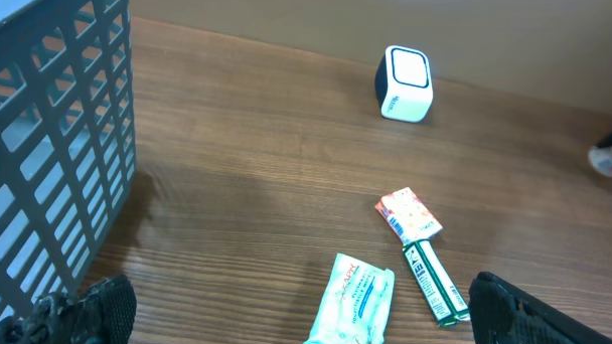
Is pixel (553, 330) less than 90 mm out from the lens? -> Yep
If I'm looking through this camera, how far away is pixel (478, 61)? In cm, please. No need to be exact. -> 74 cm
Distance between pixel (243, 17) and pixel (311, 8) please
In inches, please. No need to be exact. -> 6 in
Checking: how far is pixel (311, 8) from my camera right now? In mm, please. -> 651 mm
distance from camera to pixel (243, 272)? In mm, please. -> 356 mm
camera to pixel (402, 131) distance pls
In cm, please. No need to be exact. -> 60 cm
